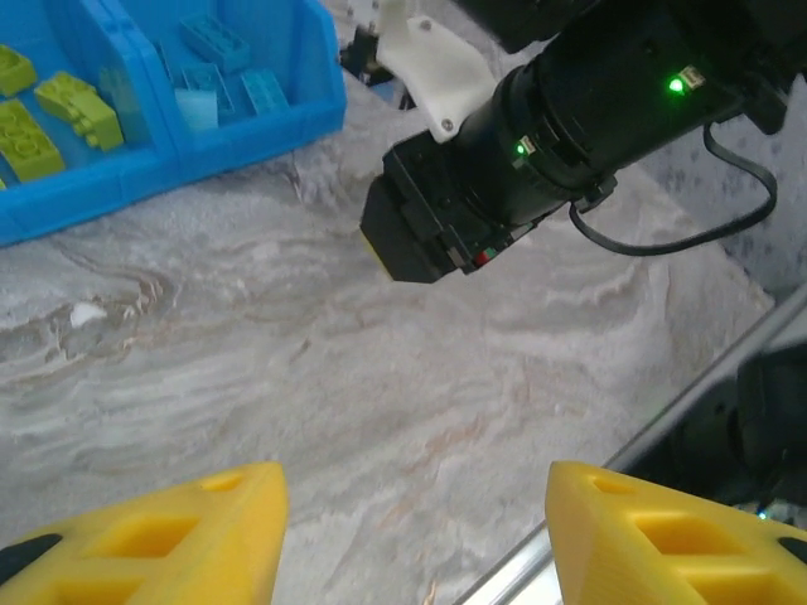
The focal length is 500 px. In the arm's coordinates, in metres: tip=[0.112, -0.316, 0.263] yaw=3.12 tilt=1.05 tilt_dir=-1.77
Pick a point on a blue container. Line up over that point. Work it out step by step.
Blue container: at (116, 44)
Where the gripper would land: (299, 578)
Error right in the picture ≈ -0.163 m
Error up in the picture ≈ 0.293 m
Picture right, in the arm's axes = (cos(yaw), sin(yaw)) = (cos(3.12), sin(3.12)) = (-1.000, 0.022)
Picture up, in the arm's axes = (-sin(yaw), cos(yaw)) = (-0.022, -1.000)
Move = error right × picture right + error up × picture up = -0.163 × (-1.000, 0.022) + 0.293 × (-0.022, -1.000) = (0.157, -0.297) m
Target = tip + move = (0.112, -0.316) + (0.157, -0.297) = (0.269, -0.613) m
Distance to move = √(0.157² + (-0.297)²) = 0.336 m
Already lined up (within 0.02 m)? 0.336 ≥ 0.02, so no
